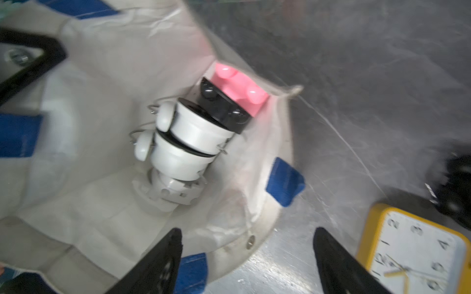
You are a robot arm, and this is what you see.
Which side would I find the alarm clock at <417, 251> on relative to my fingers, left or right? right
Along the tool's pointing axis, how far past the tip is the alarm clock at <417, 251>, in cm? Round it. about 7 centimetres
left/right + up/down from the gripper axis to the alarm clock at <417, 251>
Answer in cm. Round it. right 23 centimetres and down 13 centimetres
